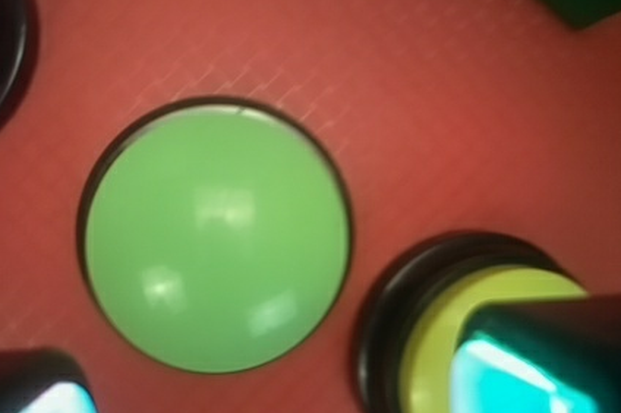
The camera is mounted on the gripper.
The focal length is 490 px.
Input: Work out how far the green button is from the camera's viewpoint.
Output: Estimated at 5.1 inches.
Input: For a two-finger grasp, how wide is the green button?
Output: 2.9 inches
